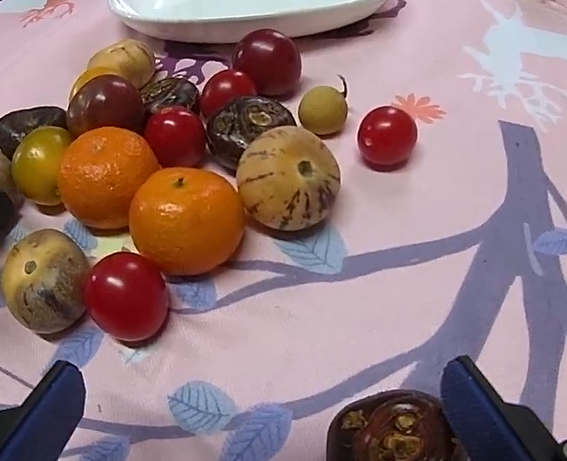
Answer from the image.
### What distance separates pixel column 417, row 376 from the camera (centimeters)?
The depth is 13.7 cm.

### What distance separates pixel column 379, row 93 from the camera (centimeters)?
Pixel column 379, row 93 sits about 24.7 cm away.

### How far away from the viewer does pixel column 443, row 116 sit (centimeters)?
Somewhere near 22.9 cm.

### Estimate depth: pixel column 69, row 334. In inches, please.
Looks like 6.0 in.

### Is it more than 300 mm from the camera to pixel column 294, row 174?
no

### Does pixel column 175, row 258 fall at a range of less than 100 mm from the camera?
no

